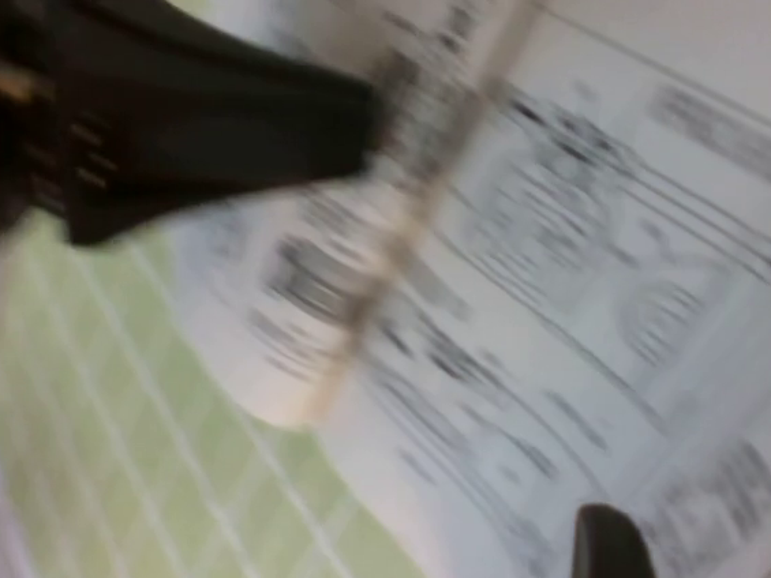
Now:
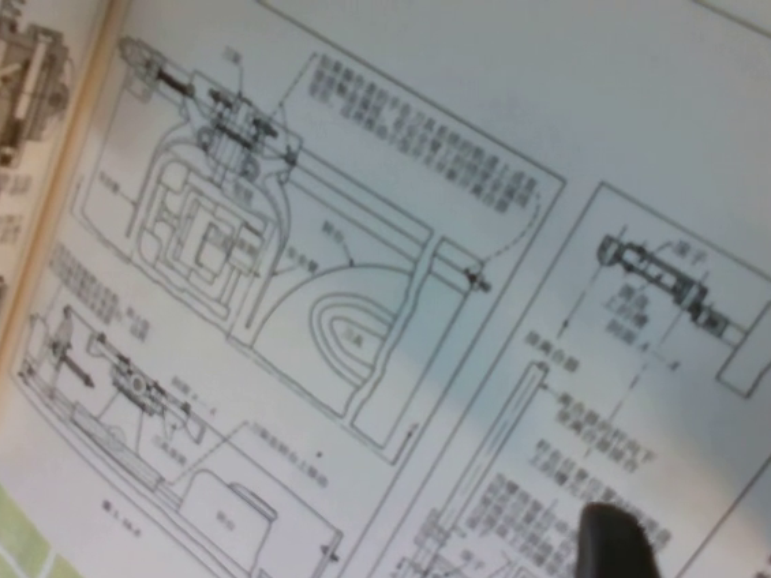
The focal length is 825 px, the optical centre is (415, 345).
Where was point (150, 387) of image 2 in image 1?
[462, 359]
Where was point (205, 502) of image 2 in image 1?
[494, 457]
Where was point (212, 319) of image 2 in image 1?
[527, 302]
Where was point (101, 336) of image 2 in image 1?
[423, 315]
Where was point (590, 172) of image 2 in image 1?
out of view
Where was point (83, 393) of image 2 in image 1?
[401, 361]
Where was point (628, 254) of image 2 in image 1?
out of view
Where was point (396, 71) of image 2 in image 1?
[730, 98]
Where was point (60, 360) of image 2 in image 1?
[384, 333]
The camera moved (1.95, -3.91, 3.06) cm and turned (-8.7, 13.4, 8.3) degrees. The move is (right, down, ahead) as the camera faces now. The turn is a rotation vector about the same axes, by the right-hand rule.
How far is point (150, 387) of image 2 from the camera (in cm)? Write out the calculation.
In image 1: (462, 359)
Lens distortion: small
Corrected for the turn = (462, 359) rotated by (8.7, -13.4, -8.3) degrees = (260, 239)
Shift in y = 239 − 387 = -148 px
Pixels from centre = 239 − 345 = -106 px
Depth = (focal length × move down − pixels from centre × move ahead) ÷ shift = (825 × (-3.91) − (-106) × 3.06) ÷ (-148) = (-3225.75 − (-324.36)) ÷ (-148) = -2901.39 ÷ (-148) = 19.6 cm
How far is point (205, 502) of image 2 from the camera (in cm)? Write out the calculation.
In image 1: (494, 457)
Lens distortion: small
Corrected for the turn = (494, 457) rotated by (8.7, -13.4, -8.3) degrees = (307, 333)
Shift in y = 333 − 502 = -169 px
Pixels from centre = 333 − 345 = -12 px
Depth = (focal length × move down − pixels from centre × move ahead) ÷ shift = (825 × (-3.91) − (-12) × 3.06) ÷ (-169) = (-3225.75 − (-36.72)) ÷ (-169) = -3189.03 ÷ (-169) = 18.9 cm
